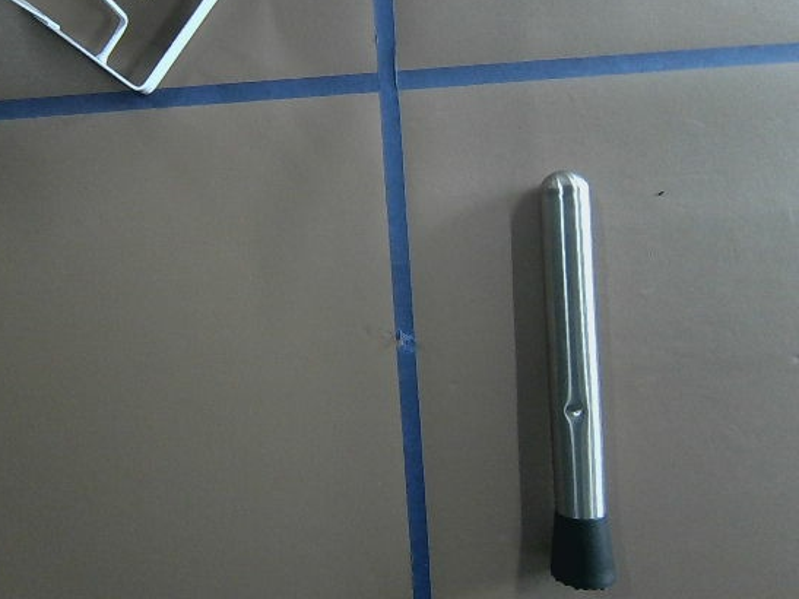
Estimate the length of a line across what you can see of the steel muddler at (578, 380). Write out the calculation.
Actual size ≈ 2.6 cm
Edge pixels: (550, 381), (601, 380)
Size in the image = √((601 − 550)² + (381 − 380)²) = 51 px
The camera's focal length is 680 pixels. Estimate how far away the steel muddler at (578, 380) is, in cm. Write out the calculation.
Depth = focal length × actual size ÷ size in the image = 680 × 2.6 ÷ 51 = 34.7 cm
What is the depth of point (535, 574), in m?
0.361
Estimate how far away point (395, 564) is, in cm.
36.1
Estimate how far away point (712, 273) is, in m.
0.351
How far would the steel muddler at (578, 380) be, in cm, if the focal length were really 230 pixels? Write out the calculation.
Depth = focal length × actual size ÷ size in the image = 230 × 2.6 ÷ 51 = 11.7 cm
